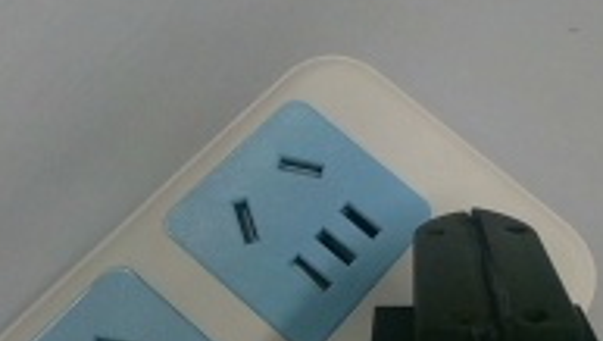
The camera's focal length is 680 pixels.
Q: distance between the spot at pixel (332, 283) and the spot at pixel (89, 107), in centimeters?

7.8 centimeters

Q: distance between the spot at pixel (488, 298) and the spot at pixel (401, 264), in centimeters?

3.7 centimeters

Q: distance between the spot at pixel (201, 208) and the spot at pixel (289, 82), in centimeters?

3.0 centimeters

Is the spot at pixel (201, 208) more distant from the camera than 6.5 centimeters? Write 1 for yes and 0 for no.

1

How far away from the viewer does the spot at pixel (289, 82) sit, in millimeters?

132 millimeters

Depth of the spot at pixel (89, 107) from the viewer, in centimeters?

16.3 centimeters

